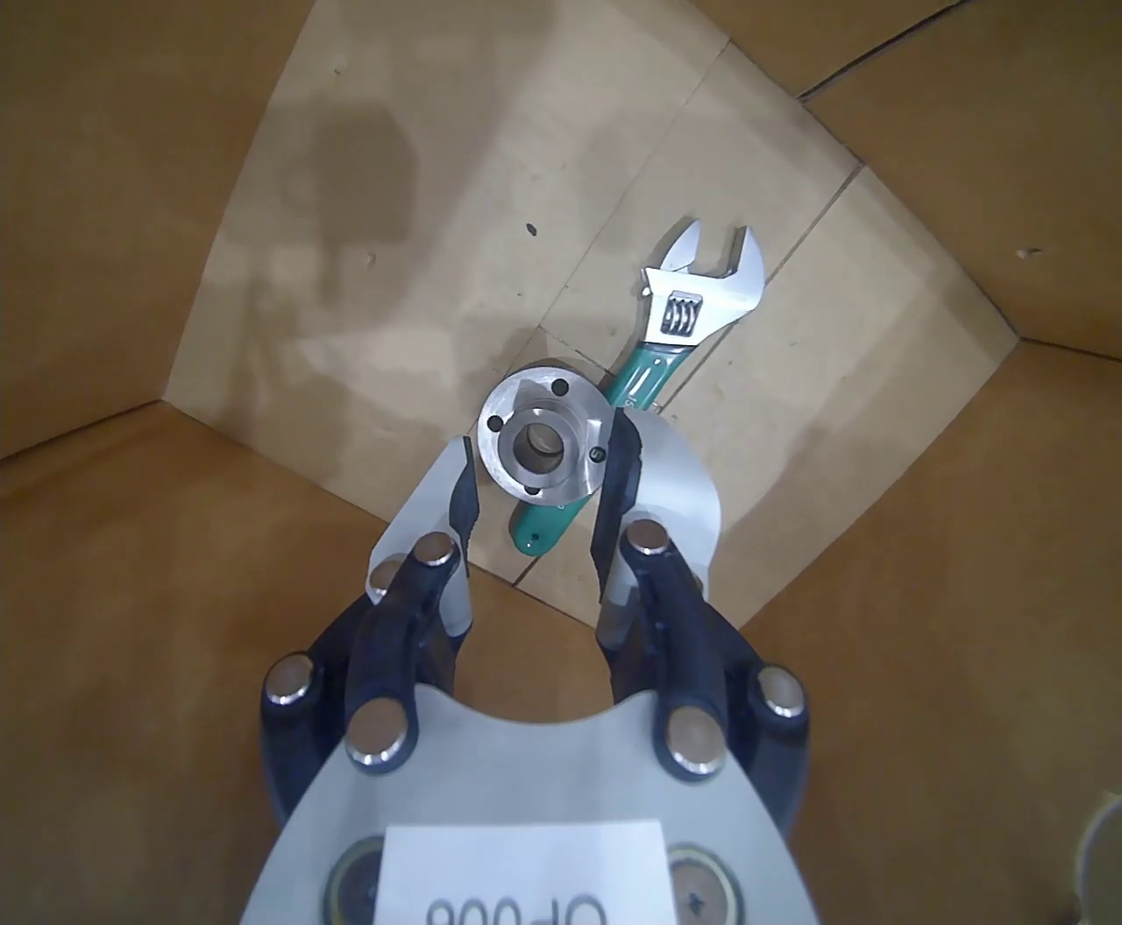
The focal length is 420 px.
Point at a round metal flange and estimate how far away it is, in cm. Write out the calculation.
Location: (544, 436)
Endpoints: (532, 503), (553, 366)
Size in the image = √((553 - 532)² + (503 - 366)²) = 139 px
True size ≈ 5.5 cm
Depth = focal length · true size / size in the image = 420 · 5.5 / 139 = 16.6 cm
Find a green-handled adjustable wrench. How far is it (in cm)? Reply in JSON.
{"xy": [678, 316], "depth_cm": 15.5}
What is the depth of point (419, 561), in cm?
8.6
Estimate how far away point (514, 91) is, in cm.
13.4
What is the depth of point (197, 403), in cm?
17.2
